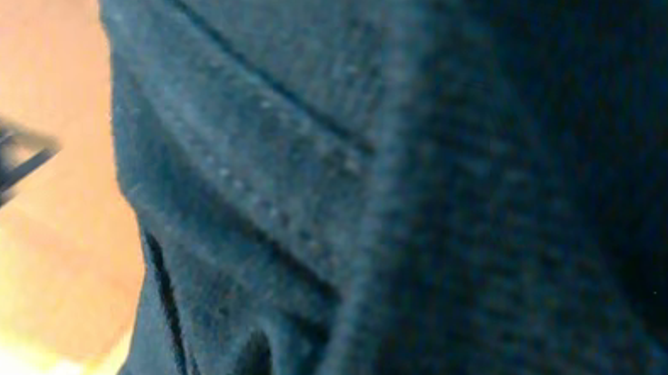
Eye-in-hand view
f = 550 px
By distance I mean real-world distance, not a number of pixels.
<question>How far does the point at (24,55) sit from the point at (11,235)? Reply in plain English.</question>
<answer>The straight-line distance between the point at (11,235) and the point at (24,55) is 301 millimetres.</answer>
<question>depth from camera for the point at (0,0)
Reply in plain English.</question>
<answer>The estimated depth of the point at (0,0) from the camera is 795 millimetres.</answer>
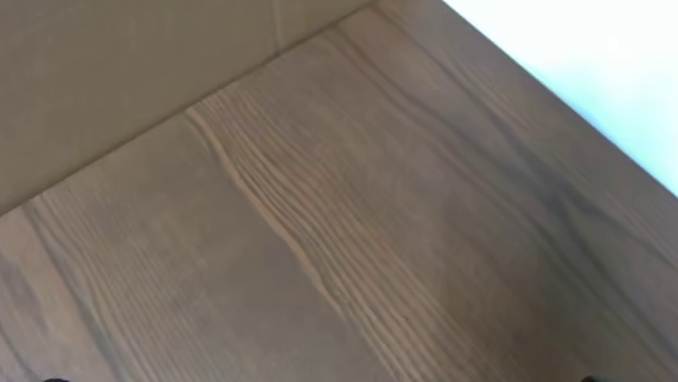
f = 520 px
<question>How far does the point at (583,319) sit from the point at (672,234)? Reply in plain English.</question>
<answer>The straight-line distance between the point at (672,234) and the point at (583,319) is 140 millimetres.</answer>
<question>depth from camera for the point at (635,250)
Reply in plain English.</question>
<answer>The estimated depth of the point at (635,250) from the camera is 521 millimetres.</answer>
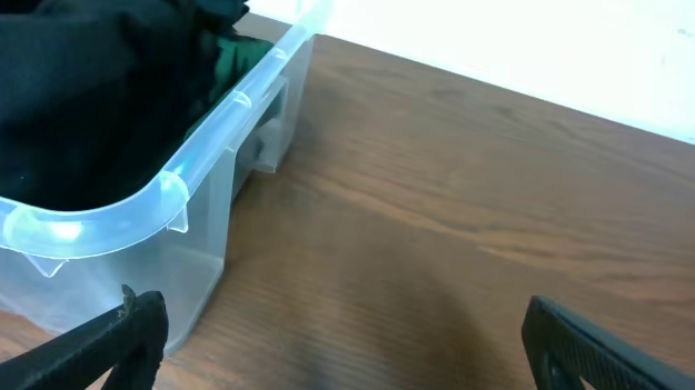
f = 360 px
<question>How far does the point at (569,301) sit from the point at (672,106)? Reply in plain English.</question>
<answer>The straight-line distance between the point at (672,106) and the point at (569,301) is 424 millimetres.</answer>
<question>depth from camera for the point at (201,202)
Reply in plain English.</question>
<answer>The estimated depth of the point at (201,202) from the camera is 180 millimetres.</answer>
